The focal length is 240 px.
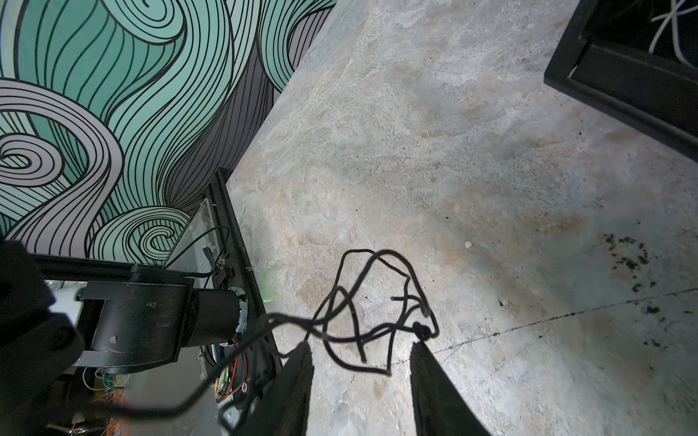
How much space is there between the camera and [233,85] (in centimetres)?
45.1

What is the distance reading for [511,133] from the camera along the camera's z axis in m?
0.193

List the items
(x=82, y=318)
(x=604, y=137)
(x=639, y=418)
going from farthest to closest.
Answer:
(x=82, y=318) → (x=604, y=137) → (x=639, y=418)

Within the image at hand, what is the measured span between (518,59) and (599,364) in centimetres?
21.0

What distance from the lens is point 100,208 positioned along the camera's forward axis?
45.7 centimetres

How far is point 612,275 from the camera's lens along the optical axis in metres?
0.141

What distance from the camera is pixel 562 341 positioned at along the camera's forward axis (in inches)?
5.75

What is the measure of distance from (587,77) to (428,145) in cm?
11.4

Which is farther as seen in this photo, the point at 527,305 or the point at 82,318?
the point at 82,318

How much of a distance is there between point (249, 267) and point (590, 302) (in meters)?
0.366

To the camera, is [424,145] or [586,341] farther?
[424,145]

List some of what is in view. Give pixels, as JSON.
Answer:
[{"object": "loose black cable", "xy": [377, 324]}]

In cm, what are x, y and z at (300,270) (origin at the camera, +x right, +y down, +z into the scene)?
(-7.0, 6.3, 29.6)

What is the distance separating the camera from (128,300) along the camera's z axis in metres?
0.223

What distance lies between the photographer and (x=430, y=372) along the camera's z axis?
76mm

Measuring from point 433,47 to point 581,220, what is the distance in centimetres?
20.9

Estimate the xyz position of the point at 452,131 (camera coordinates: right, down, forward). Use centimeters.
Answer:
(8.5, -7.1, 22.3)

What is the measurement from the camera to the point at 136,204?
484mm
